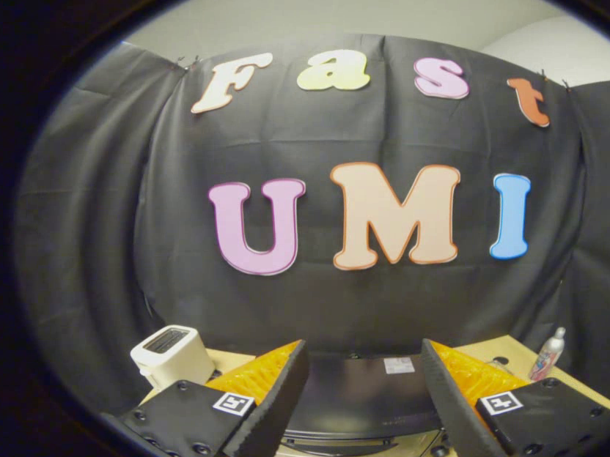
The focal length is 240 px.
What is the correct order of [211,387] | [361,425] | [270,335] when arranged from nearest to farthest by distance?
[211,387] → [361,425] → [270,335]

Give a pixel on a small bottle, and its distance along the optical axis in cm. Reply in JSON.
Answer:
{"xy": [548, 354], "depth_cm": 26.3}

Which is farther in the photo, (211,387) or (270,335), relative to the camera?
(270,335)

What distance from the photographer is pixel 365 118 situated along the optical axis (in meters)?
0.602

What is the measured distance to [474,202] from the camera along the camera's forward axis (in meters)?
0.570

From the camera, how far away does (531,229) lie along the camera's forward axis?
1.774ft

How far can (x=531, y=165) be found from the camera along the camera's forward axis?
0.525 metres

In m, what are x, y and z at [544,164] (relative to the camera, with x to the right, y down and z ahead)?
(0.822, -0.308, 0.512)

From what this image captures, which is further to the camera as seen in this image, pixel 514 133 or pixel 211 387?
pixel 514 133

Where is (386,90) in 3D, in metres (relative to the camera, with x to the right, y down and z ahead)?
(0.208, -0.493, 0.591)

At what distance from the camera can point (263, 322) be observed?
68.3 centimetres

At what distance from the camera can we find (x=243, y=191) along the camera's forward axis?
66.2cm

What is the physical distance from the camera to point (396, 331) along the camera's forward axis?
626 mm

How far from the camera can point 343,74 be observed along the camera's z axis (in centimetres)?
60.6

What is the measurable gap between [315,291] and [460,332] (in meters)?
0.510

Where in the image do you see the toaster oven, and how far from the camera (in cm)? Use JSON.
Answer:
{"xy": [363, 407], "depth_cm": 24.4}

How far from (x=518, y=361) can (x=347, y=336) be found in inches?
21.97

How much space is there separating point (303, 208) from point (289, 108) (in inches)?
13.72

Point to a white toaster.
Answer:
(171, 354)

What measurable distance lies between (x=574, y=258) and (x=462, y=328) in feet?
2.072
